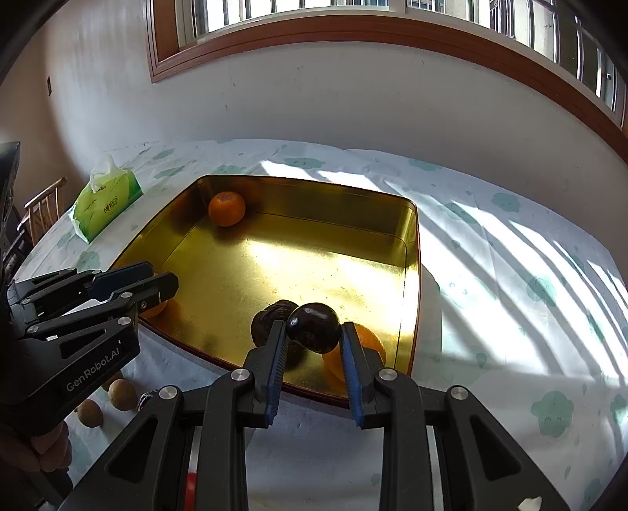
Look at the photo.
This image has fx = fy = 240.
### depth from camera for point (248, 338)
[centimetres] Reply in plain English.
From the lens, point (248, 338) is about 17.0 centimetres away.

### How far from the camera would you say the dark plum near (314, 326) is? [centimetres] Reply in plain English.
The z-distance from the camera to the dark plum near (314, 326) is 11.0 centimetres.

### Which lies at the greater depth: point (249, 261) or point (485, 146)? Reply in plain English.
Of point (249, 261) and point (485, 146), the one farther from the camera is point (485, 146).

